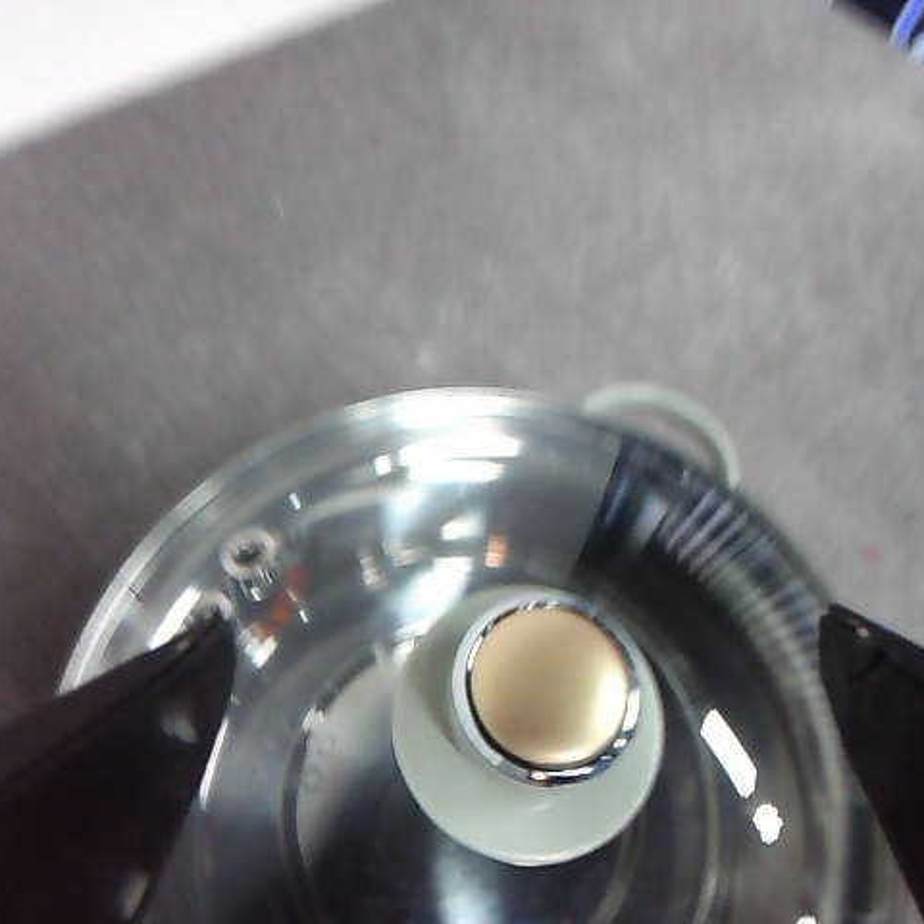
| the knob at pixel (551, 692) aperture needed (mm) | 71 |
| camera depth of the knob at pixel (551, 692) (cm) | 21 |
